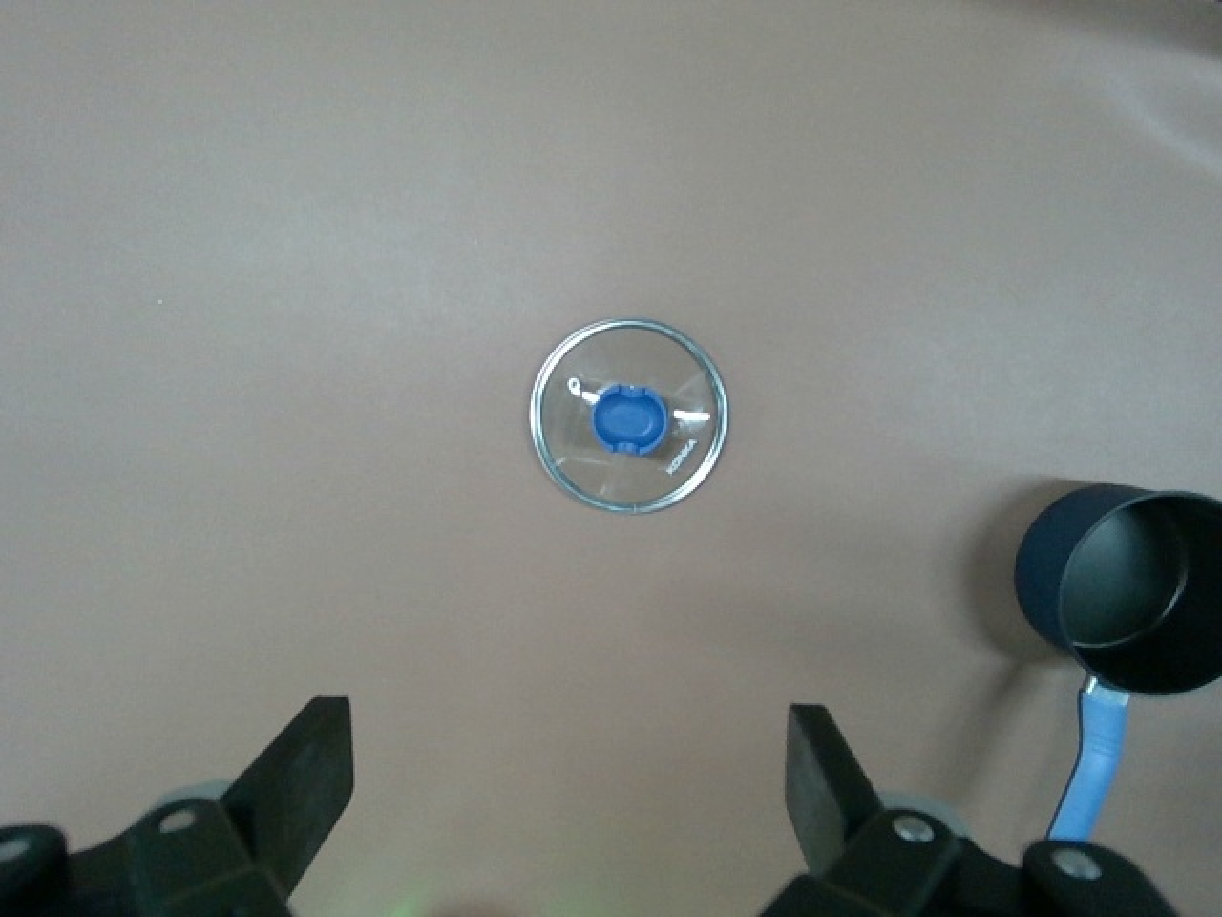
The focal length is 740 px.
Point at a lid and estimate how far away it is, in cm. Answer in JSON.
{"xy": [631, 411], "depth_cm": 59.8}
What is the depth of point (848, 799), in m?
0.116
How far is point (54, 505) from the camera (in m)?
0.675
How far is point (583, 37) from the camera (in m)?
0.623
